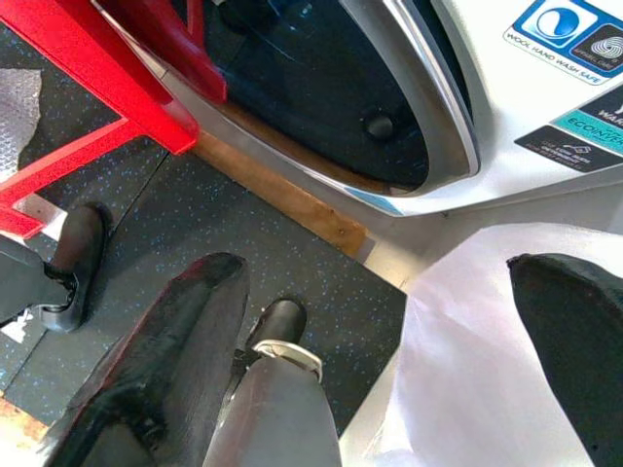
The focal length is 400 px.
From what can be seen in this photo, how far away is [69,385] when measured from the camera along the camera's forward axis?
2.132 feet

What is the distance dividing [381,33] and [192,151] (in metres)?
0.541

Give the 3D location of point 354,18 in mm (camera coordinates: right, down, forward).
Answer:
(19, -97, 181)

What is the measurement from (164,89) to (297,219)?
305 millimetres

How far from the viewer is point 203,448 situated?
77 mm

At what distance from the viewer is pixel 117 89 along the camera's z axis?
1.547 feet

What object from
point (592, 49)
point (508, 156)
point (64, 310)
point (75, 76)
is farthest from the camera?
point (64, 310)

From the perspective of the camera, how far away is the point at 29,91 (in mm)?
653

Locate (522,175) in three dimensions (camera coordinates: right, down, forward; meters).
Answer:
(0.155, -0.039, 0.291)

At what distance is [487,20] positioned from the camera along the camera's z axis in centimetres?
17.1

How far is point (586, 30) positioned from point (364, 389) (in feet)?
2.026

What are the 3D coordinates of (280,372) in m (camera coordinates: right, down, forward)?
(-0.023, 0.105, 0.286)

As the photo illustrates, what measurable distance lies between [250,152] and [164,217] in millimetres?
217

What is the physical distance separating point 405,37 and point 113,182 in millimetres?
607

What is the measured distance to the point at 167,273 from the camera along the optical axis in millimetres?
651

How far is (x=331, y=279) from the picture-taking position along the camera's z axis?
0.658m

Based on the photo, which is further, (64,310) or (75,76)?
(64,310)

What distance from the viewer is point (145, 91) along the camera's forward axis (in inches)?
19.67

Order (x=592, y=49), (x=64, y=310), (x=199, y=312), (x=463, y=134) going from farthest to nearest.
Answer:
1. (x=64, y=310)
2. (x=463, y=134)
3. (x=592, y=49)
4. (x=199, y=312)

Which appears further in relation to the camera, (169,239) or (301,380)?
(169,239)

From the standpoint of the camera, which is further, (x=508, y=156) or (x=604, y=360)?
(x=508, y=156)

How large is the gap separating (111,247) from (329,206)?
380mm

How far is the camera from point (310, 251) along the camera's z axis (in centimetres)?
65.8
